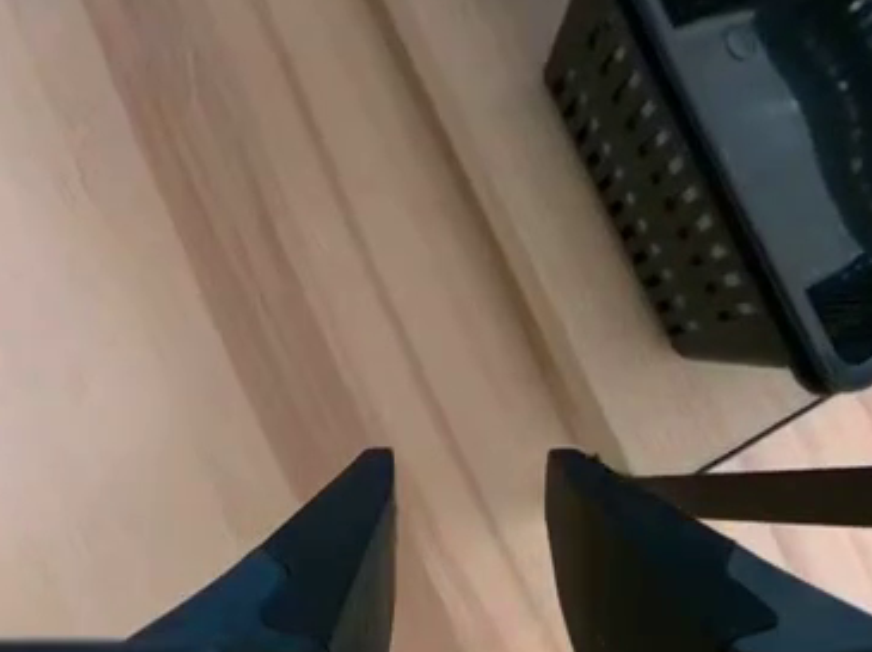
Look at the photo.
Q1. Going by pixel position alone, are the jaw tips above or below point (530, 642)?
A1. Above.

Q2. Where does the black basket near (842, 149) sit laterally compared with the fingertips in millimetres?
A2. Right by 120 millimeters.

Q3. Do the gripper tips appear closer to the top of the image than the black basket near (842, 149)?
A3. No.

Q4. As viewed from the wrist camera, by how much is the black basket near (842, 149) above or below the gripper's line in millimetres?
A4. Up by 29 millimeters.

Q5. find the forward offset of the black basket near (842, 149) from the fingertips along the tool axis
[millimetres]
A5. About 144 millimeters.

